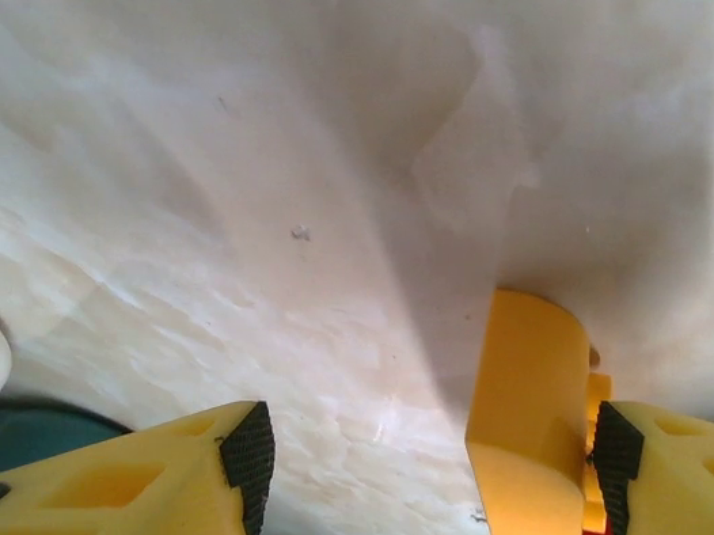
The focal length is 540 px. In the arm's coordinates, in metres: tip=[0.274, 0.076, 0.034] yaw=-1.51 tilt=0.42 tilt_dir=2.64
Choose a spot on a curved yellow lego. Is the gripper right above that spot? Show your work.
Curved yellow lego: at (527, 424)
Going straight down, the gripper lands at: (464, 304)
Gap right in the picture ≈ 0.015 m
Gap up in the picture ≈ 0.008 m (measured parallel to the ground, though from here the point appears below the landing spot)
Picture right, in the arm's axes = (cos(yaw), sin(yaw)) = (cos(-1.51), sin(-1.51)) = (0.061, -0.998)
Picture up, in the arm's axes = (-sin(yaw), cos(yaw)) = (0.998, 0.061)
Move = gap right × picture right + gap up × picture up = 0.015 × (0.061, -0.998) + 0.008 × (0.998, 0.061) = (0.009, -0.014) m
Goal = tip + move = (0.274, 0.076) + (0.009, -0.014) = (0.283, 0.062) m
Length of the move = √(0.009² + (-0.014)²) = 0.017 m
Lined up (within 0.02 m)? 0.017 < 0.02, so yes
